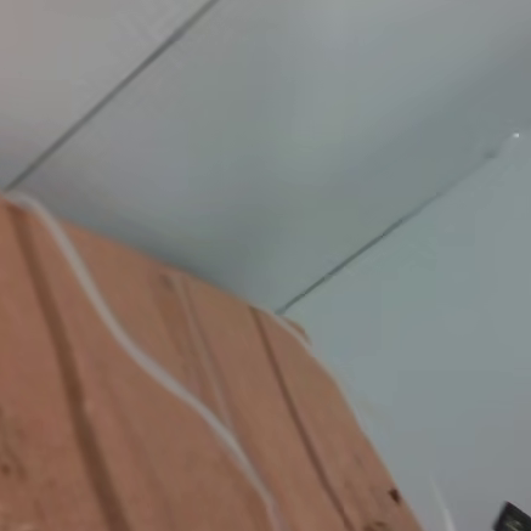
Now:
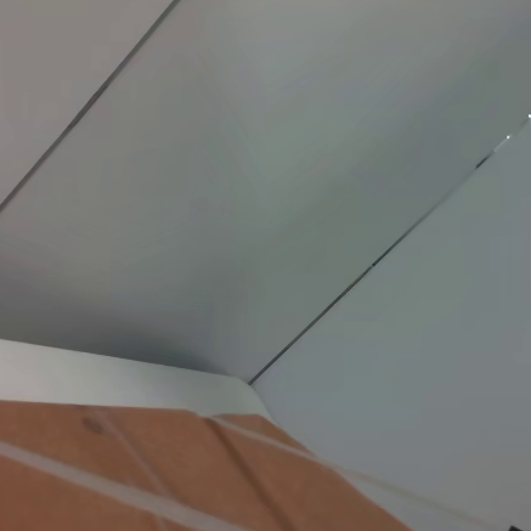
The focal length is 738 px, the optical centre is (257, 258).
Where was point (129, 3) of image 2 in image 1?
out of view
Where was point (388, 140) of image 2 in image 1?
[414, 121]
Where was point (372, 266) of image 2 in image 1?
[382, 235]
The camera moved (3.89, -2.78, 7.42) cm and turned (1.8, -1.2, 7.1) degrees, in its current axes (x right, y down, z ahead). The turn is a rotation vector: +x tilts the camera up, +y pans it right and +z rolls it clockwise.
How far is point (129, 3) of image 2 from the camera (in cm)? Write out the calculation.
In image 1: out of view, so can't triangulate
Estimated depth ≈ 56.3 cm
